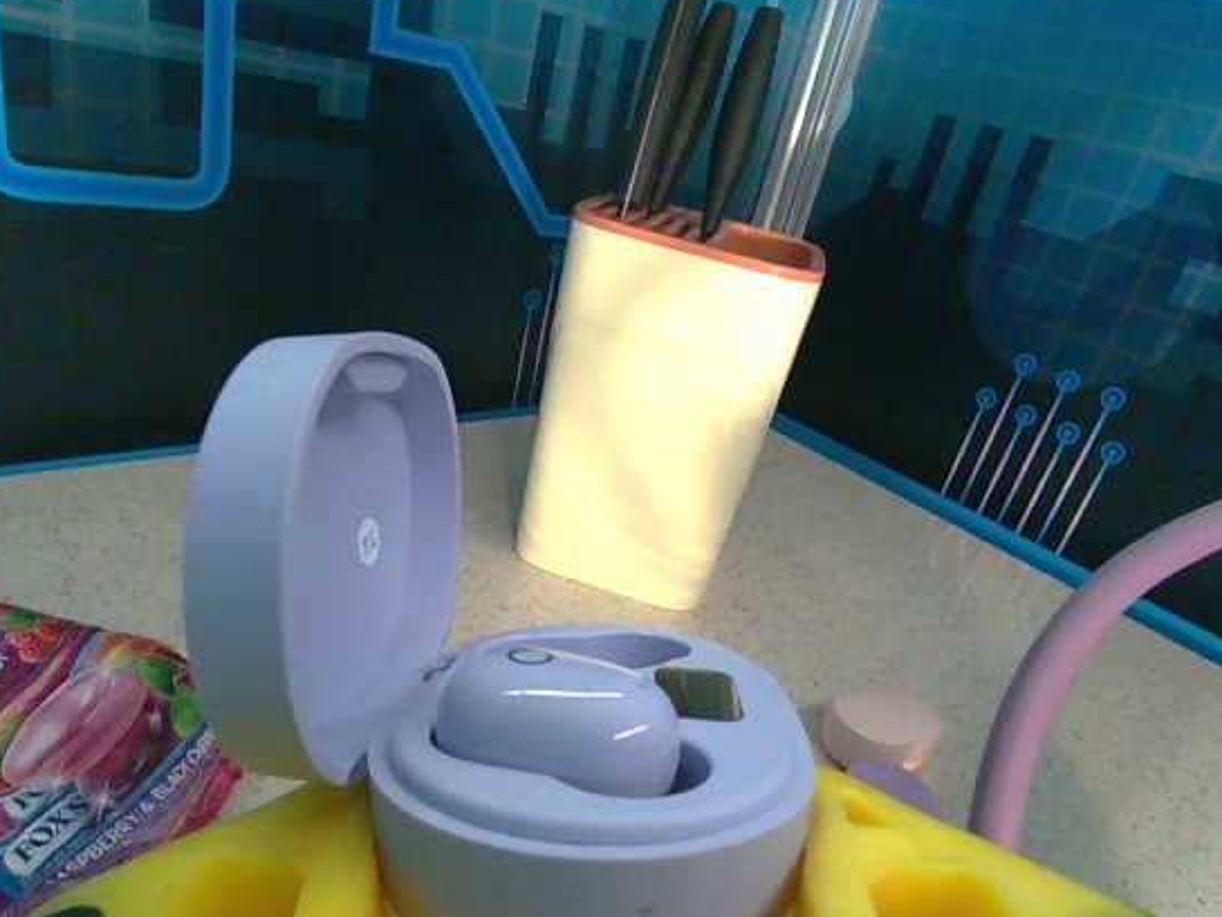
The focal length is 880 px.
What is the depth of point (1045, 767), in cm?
45.0
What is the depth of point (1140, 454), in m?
0.684
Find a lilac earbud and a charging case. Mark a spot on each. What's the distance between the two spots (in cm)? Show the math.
Lilac earbud: at (584, 720), depth ≈ 6.9 cm
Charging case: at (568, 900), depth ≈ 6.0 cm
Gap in the image plane ≈ 1.0 cm
Depth gap = 6.9 - 6.0 = 0.9 cm
Distance = √(gap in the image plane² + depth gap²) = √(1.0² + 0.9²) = 1.3 cm
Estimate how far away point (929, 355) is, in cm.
79.6
